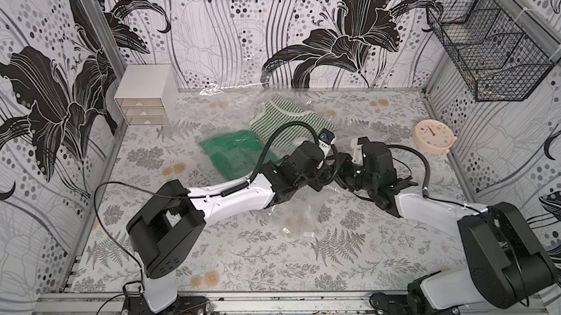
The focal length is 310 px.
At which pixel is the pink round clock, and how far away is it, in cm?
(431, 136), 105.8 cm
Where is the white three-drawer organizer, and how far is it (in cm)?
(146, 94), 102.5 cm
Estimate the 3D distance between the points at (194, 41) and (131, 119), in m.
0.36
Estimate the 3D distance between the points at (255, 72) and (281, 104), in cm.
16.5
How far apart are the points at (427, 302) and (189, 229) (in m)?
0.53
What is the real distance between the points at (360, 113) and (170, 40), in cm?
73.4
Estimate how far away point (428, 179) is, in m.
0.66
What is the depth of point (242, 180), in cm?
58.5
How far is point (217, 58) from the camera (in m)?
1.16
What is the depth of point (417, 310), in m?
0.66
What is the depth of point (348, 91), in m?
1.24
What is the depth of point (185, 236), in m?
0.46
